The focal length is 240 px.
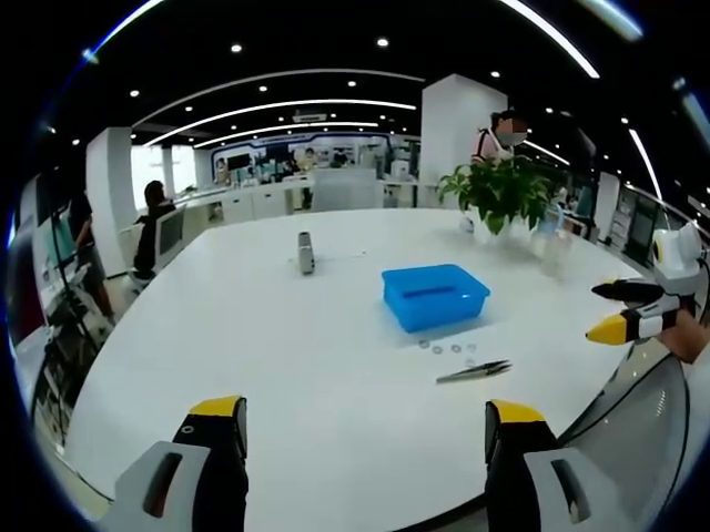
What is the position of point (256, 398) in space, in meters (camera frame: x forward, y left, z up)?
(0.247, 0.140, -0.139)

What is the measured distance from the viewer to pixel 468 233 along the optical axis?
2.791 ft

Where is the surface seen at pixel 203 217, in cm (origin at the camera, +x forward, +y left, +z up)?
(260.3, 232.7, 98.5)

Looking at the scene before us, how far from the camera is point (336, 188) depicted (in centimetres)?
159.2

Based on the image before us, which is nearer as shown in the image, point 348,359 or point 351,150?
point 348,359

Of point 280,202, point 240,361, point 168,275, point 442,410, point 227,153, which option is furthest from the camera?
point 227,153

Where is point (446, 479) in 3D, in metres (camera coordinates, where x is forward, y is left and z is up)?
(0.166, -0.077, -0.191)

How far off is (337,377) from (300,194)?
303.8 cm

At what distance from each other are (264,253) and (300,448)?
57.3cm

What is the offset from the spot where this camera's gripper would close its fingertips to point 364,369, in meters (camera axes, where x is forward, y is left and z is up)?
(0.185, 0.009, -0.051)

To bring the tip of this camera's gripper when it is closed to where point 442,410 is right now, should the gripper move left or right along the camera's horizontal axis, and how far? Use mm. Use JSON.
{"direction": "right", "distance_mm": 83}

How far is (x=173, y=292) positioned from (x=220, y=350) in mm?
316

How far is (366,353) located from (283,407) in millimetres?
140

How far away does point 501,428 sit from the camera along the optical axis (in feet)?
0.234

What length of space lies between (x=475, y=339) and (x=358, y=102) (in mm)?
4975

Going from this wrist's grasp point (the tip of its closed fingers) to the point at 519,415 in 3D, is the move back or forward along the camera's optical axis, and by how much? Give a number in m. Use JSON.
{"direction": "back", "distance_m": 0.038}

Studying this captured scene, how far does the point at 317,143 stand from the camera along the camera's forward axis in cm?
444.5

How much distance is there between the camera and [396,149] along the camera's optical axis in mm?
4341

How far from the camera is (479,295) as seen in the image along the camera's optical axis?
0.370m

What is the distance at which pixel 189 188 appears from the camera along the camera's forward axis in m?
3.556

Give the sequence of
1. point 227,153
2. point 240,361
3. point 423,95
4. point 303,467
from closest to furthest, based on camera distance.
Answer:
point 303,467
point 240,361
point 423,95
point 227,153

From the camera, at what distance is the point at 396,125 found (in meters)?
4.611

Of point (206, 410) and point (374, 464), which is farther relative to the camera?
point (374, 464)

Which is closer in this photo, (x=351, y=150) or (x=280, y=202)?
(x=280, y=202)

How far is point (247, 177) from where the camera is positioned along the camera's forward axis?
418.4cm

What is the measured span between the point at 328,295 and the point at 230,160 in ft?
17.037

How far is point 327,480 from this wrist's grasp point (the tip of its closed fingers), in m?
0.146
